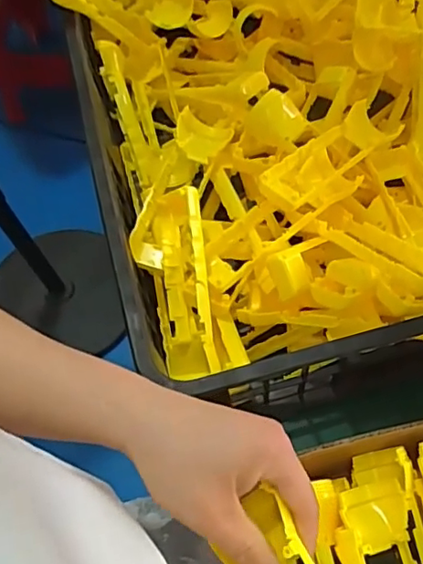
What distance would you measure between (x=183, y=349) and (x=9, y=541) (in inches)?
10.74

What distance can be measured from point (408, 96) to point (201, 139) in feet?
0.758

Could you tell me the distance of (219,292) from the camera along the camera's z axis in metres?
0.469

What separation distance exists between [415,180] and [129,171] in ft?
1.001

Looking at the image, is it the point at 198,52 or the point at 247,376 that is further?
the point at 198,52

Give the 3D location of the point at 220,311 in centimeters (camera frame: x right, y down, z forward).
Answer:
(0.9, 2.5, 47.6)

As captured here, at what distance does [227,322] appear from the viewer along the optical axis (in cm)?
47.9

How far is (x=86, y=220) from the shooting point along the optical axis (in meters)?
1.748

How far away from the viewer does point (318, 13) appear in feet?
2.118

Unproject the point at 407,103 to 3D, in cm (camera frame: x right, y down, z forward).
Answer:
(21.3, -19.2, 60.4)

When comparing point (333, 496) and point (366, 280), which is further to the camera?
point (366, 280)

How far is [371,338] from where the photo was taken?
41.1 cm

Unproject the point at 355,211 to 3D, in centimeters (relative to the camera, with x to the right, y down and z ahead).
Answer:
(13.4, -6.5, 51.9)

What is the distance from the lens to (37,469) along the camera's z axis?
24.5 centimetres

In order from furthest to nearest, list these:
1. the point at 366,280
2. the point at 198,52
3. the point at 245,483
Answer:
the point at 198,52, the point at 366,280, the point at 245,483

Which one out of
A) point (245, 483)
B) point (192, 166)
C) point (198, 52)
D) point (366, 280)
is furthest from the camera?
point (198, 52)

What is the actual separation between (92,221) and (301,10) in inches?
47.06

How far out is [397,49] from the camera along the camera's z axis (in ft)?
1.861

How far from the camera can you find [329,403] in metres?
0.517

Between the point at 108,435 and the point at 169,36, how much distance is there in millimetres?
518

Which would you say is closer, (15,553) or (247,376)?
(15,553)

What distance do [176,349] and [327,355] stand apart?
0.134 m

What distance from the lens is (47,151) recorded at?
163.2 cm
